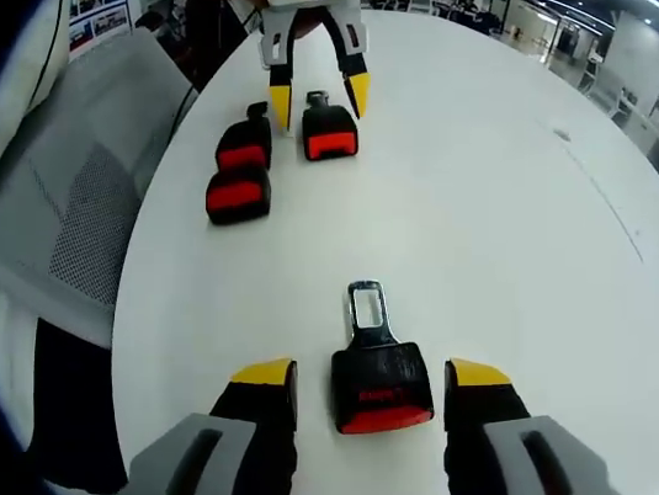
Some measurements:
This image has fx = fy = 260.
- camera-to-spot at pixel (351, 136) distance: 22.9cm
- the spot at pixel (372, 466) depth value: 10.8cm
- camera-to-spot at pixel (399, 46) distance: 51.2cm
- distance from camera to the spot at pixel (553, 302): 15.3cm
